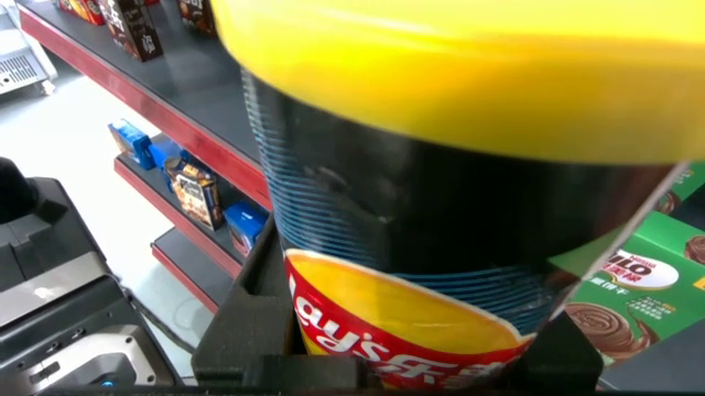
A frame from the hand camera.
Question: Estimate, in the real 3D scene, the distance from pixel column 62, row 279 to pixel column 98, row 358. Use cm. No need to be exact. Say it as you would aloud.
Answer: thirteen centimetres

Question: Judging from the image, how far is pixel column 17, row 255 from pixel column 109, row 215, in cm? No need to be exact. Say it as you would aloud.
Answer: one hundred nineteen centimetres

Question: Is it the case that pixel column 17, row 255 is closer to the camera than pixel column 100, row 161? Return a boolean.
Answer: true

